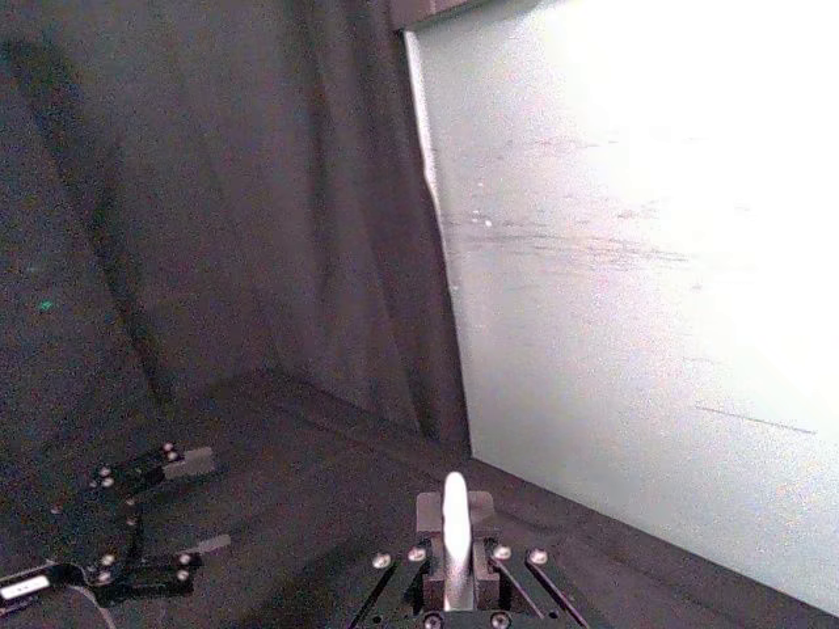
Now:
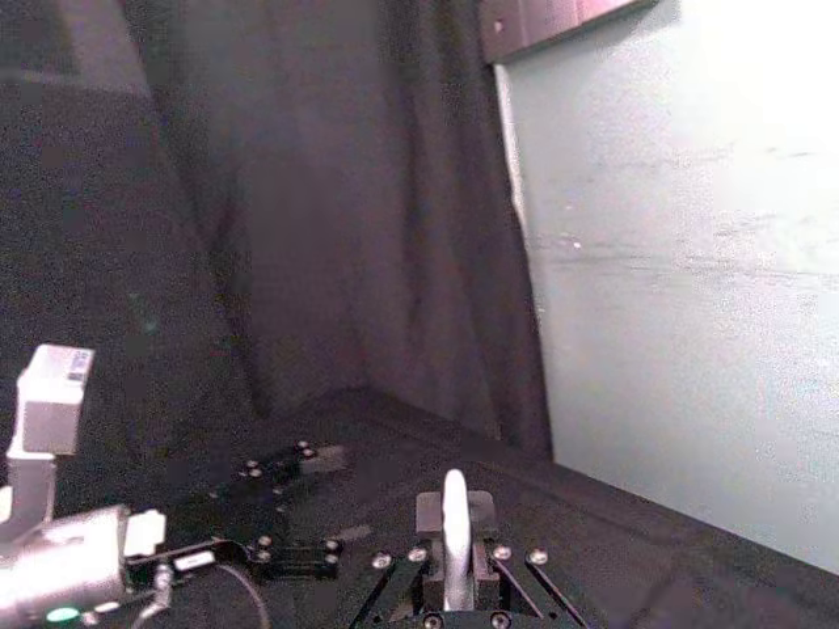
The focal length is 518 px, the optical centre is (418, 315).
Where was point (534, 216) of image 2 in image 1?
[446, 193]
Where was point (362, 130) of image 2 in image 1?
[262, 97]
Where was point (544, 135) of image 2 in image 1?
[456, 109]
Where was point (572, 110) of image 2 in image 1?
[482, 83]
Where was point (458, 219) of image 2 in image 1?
[368, 195]
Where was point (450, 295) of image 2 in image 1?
[362, 274]
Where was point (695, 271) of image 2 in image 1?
[599, 253]
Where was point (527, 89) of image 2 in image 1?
[438, 59]
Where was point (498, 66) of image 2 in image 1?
[408, 33]
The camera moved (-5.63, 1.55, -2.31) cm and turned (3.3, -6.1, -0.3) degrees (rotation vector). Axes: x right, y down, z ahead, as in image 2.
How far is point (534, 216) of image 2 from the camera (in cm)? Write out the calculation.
Same point in image 1: (446, 193)
Lens distortion: small
Corrected for the turn = (446, 193) rotated by (-3.3, 6.1, 0.3) degrees = (502, 223)
Disparity in x = 502 - 534 = -32 px
Pixels from centre = 502 - 418 = 84 px
Depth = (focal length * move right - pixels from centre * move ahead) / disparity = (518 * (-5.63) - 84 * (-2.31)) / (-32) = (-2916.34 - (-194.04)) / (-32) = -2722.3 / (-32) = 85.1 cm
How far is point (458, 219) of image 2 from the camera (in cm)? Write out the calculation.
Same point in image 1: (368, 195)
Lens distortion: small
Corrected for the turn = (368, 195) rotated by (-3.3, 6.1, 0.3) degrees = (424, 226)
Disparity in x = 424 - 458 = -34 px
Pixels from centre = 424 - 418 = 6 px
Depth = (focal length * move right - pixels from centre * move ahead) / disparity = (518 * (-5.63) - 6 * (-2.31)) / (-34) = (-2916.34 - (-13.86)) / (-34) = -2902.48 / (-34) = 85.4 cm
